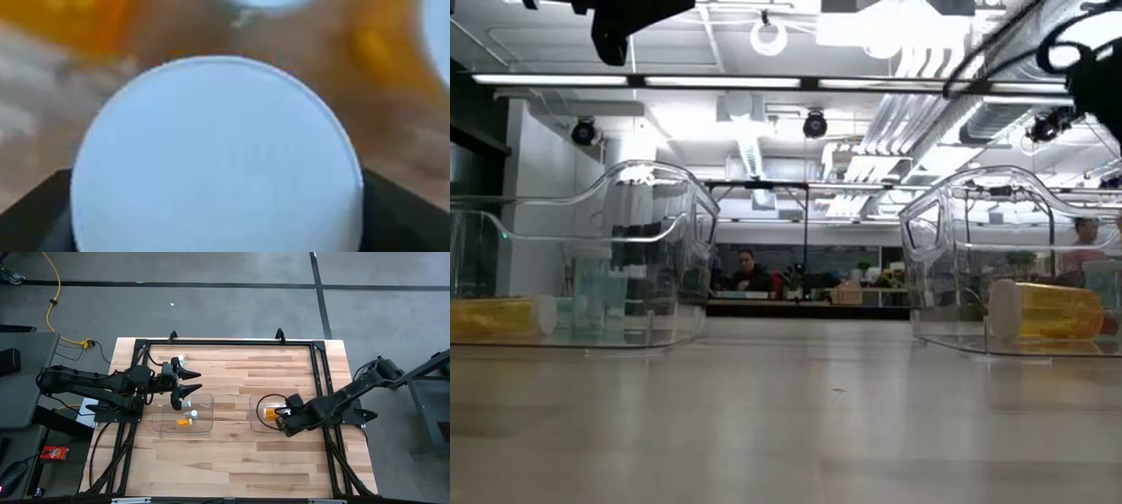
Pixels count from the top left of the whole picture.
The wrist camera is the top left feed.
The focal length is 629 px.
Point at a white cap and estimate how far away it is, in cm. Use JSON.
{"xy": [218, 202], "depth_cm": 9.3}
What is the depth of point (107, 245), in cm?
9.1
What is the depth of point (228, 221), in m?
0.09
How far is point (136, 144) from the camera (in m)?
0.09
